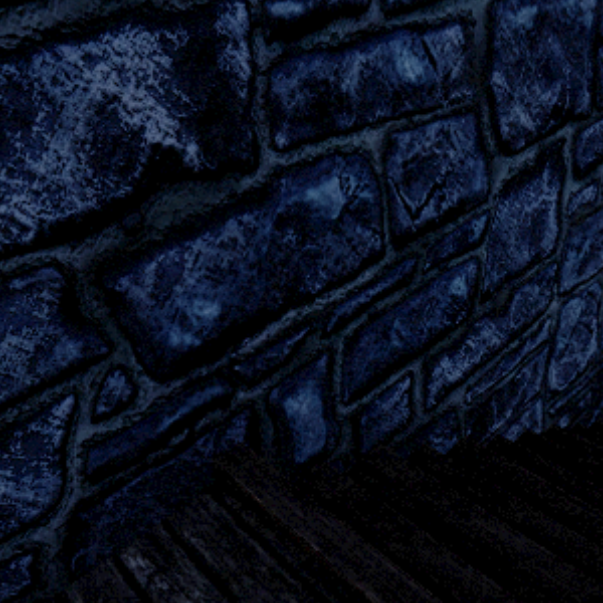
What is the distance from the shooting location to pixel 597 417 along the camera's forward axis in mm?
5639

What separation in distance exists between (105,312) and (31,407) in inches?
14.2

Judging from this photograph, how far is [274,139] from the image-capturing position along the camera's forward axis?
7.67 ft

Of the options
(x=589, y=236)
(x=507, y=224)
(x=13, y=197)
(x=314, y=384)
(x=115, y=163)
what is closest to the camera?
(x=13, y=197)

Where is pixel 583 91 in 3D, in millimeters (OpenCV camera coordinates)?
(1706, -1279, 3762)

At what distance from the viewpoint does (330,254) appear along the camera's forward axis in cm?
274

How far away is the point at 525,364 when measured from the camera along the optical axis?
436 centimetres

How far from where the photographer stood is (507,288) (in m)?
3.87

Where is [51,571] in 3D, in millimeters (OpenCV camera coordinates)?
(-859, 916, 2319)

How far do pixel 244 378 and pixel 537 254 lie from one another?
2268 millimetres

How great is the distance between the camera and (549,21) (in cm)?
329

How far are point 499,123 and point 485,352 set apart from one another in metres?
1.40

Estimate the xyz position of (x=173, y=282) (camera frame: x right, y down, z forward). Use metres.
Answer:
(-0.44, -0.08, 2.25)

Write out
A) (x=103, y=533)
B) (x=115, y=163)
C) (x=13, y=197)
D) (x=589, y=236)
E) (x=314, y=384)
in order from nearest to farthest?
(x=13, y=197) < (x=115, y=163) < (x=103, y=533) < (x=314, y=384) < (x=589, y=236)

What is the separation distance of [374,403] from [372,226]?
958 millimetres

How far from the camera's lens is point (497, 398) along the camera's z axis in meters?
4.23

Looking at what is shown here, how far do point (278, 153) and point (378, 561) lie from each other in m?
1.42

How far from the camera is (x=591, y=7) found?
3.53 metres

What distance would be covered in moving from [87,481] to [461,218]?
2147 millimetres

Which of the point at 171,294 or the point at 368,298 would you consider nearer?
the point at 171,294

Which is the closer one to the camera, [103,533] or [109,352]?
[109,352]

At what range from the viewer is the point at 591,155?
4085 millimetres

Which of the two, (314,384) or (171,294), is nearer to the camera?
(171,294)
